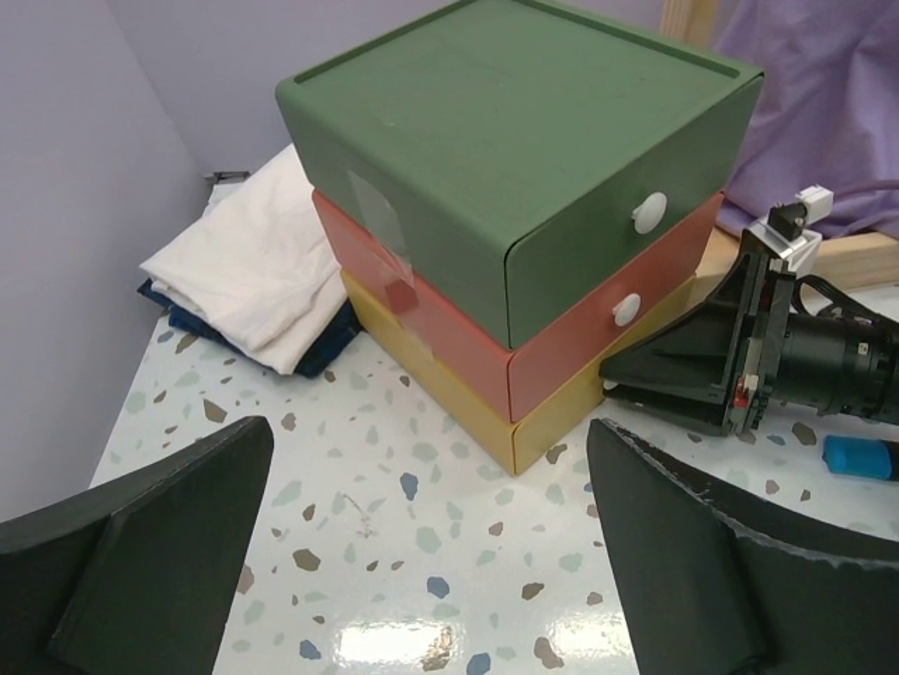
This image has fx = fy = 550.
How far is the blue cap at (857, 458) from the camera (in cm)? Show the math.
Actual size ≈ 2.4 cm
Edges: (856, 475), (860, 438)
Size in the image = √((860 - 856)² + (475 - 438)²) = 37 px
Depth = focal length × actual size / size in the image = 550 × 2.4 / 37 = 35.7 cm
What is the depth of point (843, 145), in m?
0.43
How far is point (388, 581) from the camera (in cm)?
35.4
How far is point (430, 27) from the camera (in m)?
0.35
